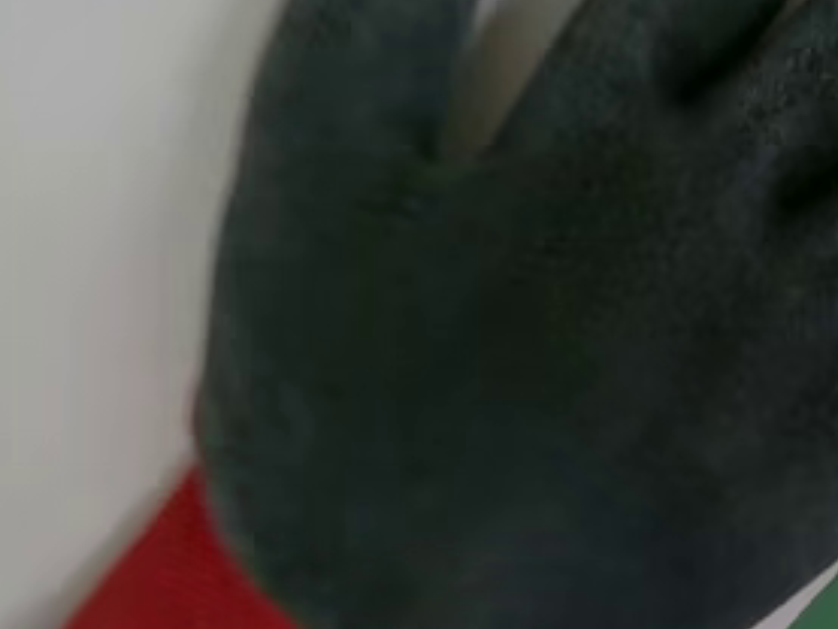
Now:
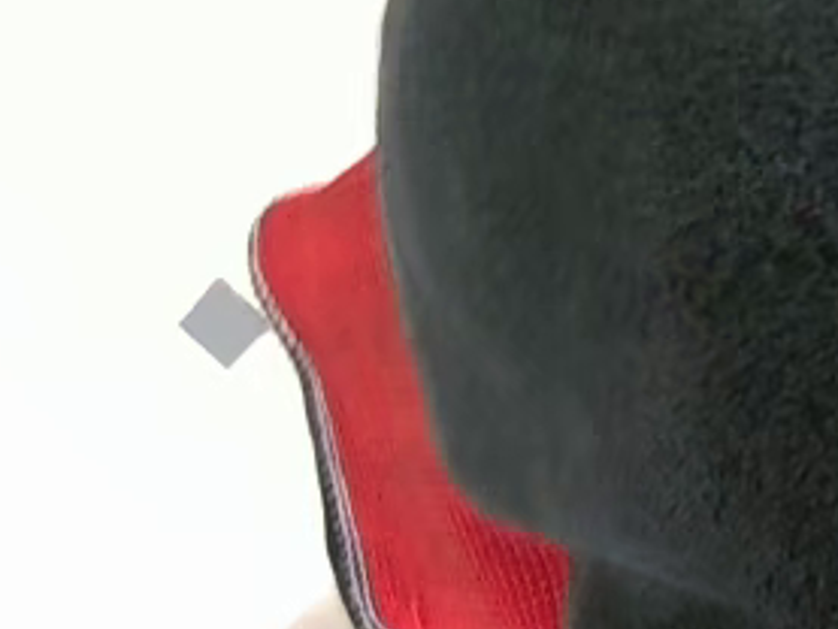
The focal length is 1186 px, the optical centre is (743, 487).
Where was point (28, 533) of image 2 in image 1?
out of view
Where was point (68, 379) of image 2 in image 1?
out of view
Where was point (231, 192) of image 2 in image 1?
out of view
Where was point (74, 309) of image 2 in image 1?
out of view
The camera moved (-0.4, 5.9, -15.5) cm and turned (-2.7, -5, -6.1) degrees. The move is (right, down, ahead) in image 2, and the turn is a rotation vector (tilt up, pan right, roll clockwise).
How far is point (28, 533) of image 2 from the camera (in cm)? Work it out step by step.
Match in image 1: out of view, so can't triangulate
Depth ≈ 40.6 cm
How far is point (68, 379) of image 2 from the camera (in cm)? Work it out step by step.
Match in image 1: out of view, so can't triangulate
Depth ≈ 39.5 cm
